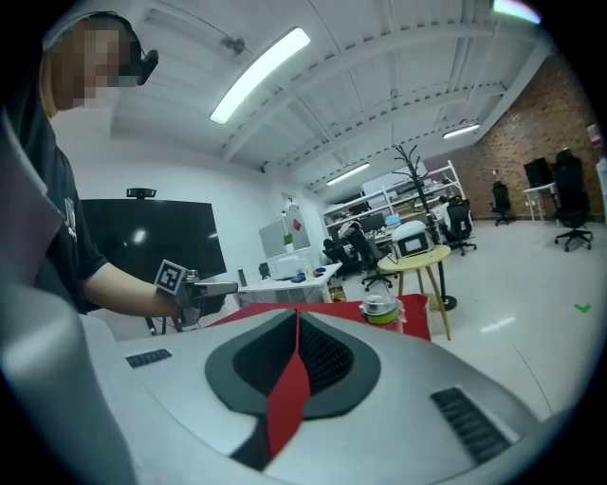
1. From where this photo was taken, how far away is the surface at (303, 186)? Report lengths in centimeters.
416.9
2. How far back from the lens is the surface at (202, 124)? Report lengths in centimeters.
137.0
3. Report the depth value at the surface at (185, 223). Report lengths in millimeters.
1035
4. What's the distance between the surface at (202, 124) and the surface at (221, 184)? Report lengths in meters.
0.893
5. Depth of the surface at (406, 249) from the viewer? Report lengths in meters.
1.006
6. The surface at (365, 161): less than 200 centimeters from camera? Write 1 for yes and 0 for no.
0
